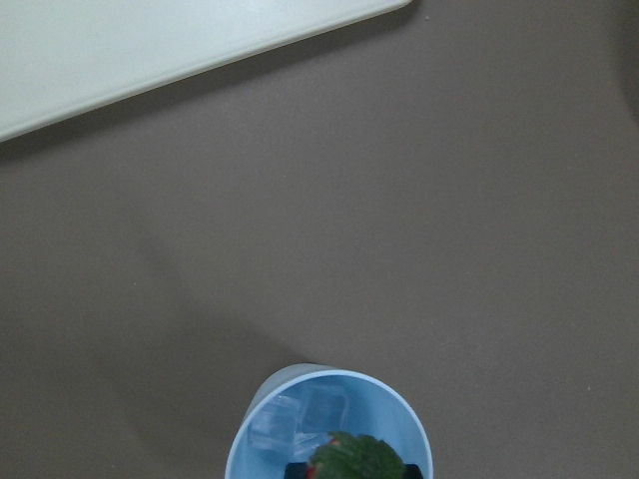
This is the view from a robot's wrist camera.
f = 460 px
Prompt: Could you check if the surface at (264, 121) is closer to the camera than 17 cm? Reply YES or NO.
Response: NO

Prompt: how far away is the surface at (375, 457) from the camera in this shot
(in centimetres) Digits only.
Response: 13.8

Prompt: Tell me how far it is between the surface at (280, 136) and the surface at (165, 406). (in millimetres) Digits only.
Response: 157

